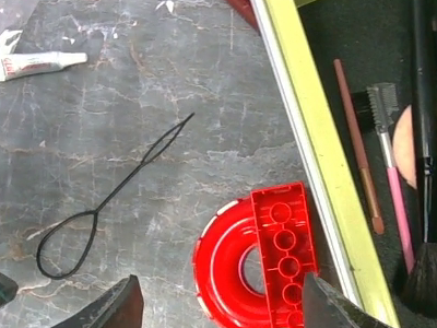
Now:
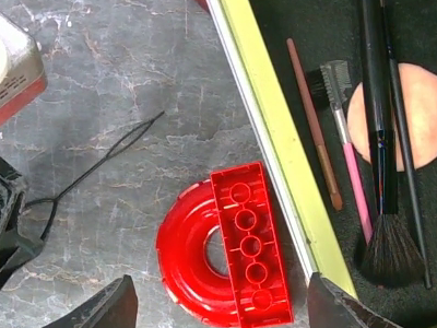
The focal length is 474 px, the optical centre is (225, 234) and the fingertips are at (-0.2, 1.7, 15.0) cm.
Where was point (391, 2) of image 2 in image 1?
out of view
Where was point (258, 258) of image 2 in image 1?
[295, 279]
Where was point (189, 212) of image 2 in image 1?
[227, 229]
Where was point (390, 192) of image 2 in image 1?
[435, 220]
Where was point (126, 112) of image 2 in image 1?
[167, 125]
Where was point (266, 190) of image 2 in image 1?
[306, 210]
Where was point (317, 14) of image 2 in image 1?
[366, 35]
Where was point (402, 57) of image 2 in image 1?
out of view
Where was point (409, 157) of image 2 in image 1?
out of view
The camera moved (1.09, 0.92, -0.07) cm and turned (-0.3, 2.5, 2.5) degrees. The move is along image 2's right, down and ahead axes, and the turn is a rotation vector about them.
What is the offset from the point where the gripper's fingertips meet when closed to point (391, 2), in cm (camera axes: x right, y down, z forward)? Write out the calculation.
Match in image 1: out of view, so can't triangulate
Estimated depth ≈ 27.4 cm
Right of the camera = (x - centre x) × depth / focal length = (391 - 225) × 27.4 / 474 = 9.6 cm
Down from the camera = (y - centre y) × depth / focal length = (2 - 234) × 27.4 / 474 = -13.4 cm
From the fingertips = (right, down, depth) - fingertips = (9.6, -13.4, 27.4) - (-0.2, 1.7, 15.0) = (9.8, -15.1, 12.4) cm
Would the fingertips close on that exact spot? no
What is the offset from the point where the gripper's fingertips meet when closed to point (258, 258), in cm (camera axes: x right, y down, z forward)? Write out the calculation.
Match in image 1: (295, 279)
Lens distortion: small
Corrected for the turn = (295, 279) rotated by (0.3, -2.5, -2.5) degrees = (276, 274)
Shift in x = 276 - 258 = 18 px
Pixels from centre = 276 - 225 = 51 px
Depth = (focal length × move right - pixels from centre × move ahead) / shift = (474 × 1.09 - 51 × (-0.07)) / 18 = (516.66 - (-3.57)) / 18 = 520.23 / 18 = 28.9 cm
Right of the camera = (x - centre x) × depth / focal length = (258 - 225) × 28.9 / 474 = 2.0 cm
Down from the camera = (y - centre y) × depth / focal length = (258 - 234) × 28.9 / 474 = 1.5 cm
From the fingertips = (right, down, depth) - fingertips = (2.0, 1.5, 28.9) - (-0.2, 1.7, 15.0) = (2.2, -0.2, 13.9) cm
Would the fingertips close on that exact spot? no
